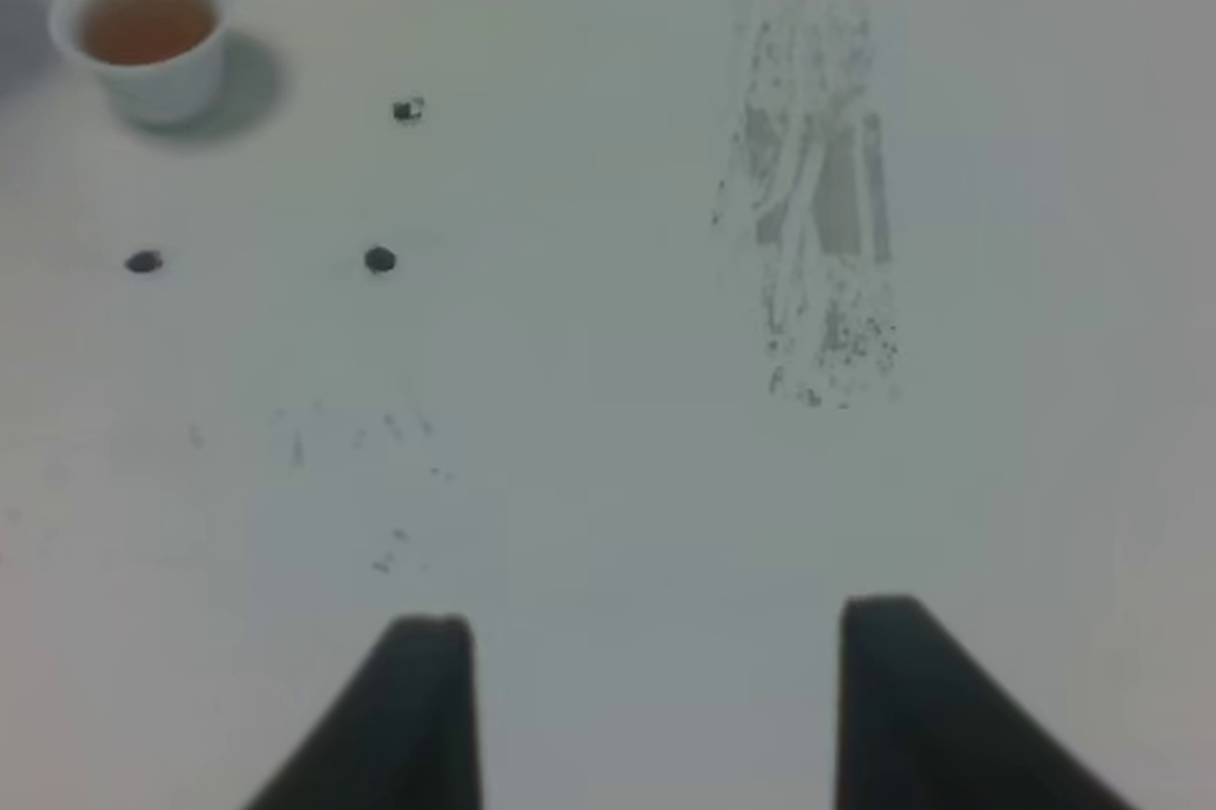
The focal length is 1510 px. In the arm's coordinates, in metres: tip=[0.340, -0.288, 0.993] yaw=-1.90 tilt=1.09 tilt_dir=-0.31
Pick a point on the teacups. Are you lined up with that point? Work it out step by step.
Teacups: pixel (150, 23)
Going straight down, the gripper lands: below the image
Offset right in the image ≈ -0.145 m
Offset up in the image ≈ 0.343 m
Image right, in the arm's axes = (cos(yaw), sin(yaw)) = (cos(-1.90), sin(-1.90)) = (-0.323, -0.946)
Image up, in the arm's axes = (-sin(yaw), cos(yaw)) = (0.946, -0.323)
Move = offset right * image right + offset up * image up = -0.145 * (-0.323, -0.946) + 0.343 * (0.946, -0.323) = (0.371, 0.026) m
Target = tip + move = (0.340, -0.288) + (0.371, 0.026) = (0.711, -0.262) m
Distance to move = sqrt(0.371^2 + 0.026^2) = 0.372 m
Lined up (within 0.02 m)? 0.372 >= 0.02, so no
